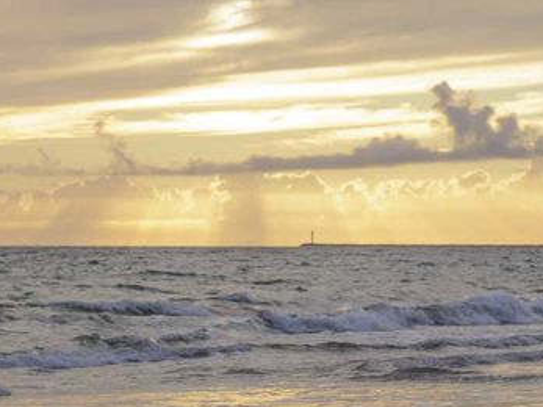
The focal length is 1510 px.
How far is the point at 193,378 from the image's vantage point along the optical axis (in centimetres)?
2231

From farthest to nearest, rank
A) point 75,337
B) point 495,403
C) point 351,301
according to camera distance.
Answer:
point 351,301, point 75,337, point 495,403

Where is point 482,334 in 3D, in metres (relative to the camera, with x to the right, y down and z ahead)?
(5.26, 3.25, 37.25)

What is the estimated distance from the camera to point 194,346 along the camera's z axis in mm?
30619

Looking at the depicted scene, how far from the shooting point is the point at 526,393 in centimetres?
1875

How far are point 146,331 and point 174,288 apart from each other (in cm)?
2387

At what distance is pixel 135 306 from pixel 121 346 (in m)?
15.6

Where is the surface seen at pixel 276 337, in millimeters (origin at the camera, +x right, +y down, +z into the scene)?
(109, 3169, 35647)

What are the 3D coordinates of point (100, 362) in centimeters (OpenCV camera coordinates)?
(-302, 281, 2681)

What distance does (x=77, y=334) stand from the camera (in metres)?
33.0

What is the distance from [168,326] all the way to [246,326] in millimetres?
2101

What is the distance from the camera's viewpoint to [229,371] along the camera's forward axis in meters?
23.6

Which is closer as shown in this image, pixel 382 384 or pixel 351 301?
pixel 382 384

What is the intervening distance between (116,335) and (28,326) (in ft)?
15.1

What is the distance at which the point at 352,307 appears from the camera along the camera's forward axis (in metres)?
48.3

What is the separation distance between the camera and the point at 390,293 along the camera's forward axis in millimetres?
60072

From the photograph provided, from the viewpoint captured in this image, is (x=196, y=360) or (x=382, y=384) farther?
(x=196, y=360)

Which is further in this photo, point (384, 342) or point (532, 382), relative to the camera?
point (384, 342)

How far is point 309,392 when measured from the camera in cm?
1925

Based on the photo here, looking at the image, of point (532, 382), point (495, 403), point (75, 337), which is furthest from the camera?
point (75, 337)

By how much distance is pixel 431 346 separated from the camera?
31.7 meters

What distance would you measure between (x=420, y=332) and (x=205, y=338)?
24.6 feet

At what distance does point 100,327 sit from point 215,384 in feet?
49.6
